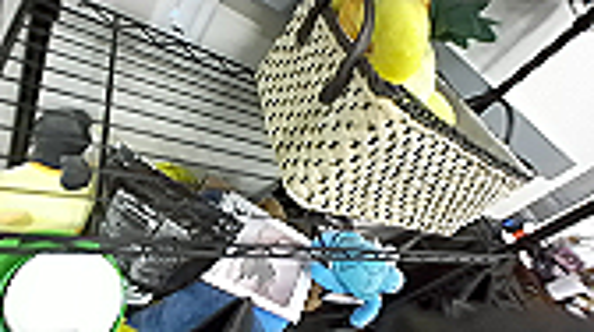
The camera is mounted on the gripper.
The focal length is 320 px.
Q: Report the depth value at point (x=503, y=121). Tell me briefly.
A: About 37.0 in from the camera.
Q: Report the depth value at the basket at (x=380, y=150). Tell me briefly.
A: About 13.2 in from the camera.
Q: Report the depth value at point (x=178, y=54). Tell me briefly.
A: About 20.0 in from the camera.
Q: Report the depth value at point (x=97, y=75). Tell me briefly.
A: About 20.6 in from the camera.
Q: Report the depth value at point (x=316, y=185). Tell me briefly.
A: About 14.5 in from the camera.
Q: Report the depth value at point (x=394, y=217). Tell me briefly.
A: About 17.9 in from the camera.
